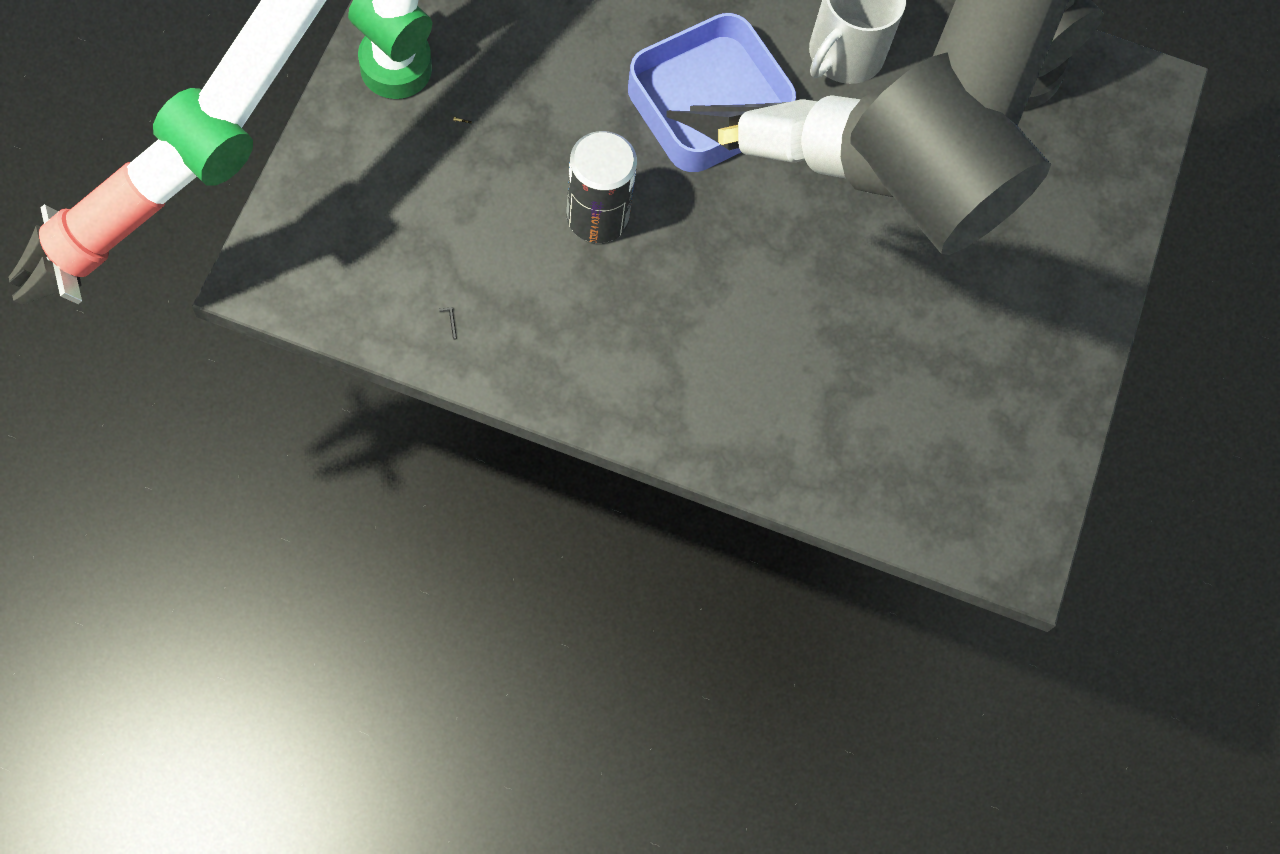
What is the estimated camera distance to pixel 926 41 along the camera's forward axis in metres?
1.807

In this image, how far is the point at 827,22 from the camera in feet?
5.615

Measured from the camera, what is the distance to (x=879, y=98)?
3.725 feet

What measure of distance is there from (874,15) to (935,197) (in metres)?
0.723

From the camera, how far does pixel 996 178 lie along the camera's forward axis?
1.106m

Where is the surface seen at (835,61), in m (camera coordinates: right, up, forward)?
(0.211, 0.395, 1.749)

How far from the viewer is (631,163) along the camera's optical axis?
1586 millimetres

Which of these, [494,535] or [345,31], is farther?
[494,535]

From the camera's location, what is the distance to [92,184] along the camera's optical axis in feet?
7.704

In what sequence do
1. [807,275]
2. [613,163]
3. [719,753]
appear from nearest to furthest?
[613,163], [807,275], [719,753]

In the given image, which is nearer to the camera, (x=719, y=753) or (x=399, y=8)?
(x=399, y=8)

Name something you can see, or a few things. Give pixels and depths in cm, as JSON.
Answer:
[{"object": "tray", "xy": [703, 76], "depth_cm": 176.6}, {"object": "mug", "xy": [852, 44], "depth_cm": 171.2}]

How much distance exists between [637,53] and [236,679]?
3.209 feet

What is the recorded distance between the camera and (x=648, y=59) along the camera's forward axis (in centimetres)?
174.5

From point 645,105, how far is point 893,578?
32.46 inches

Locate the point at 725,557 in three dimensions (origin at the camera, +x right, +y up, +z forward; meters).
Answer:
(0.117, -0.179, 2.221)

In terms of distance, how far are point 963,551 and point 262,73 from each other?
31.54 inches

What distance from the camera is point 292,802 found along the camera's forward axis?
2064mm
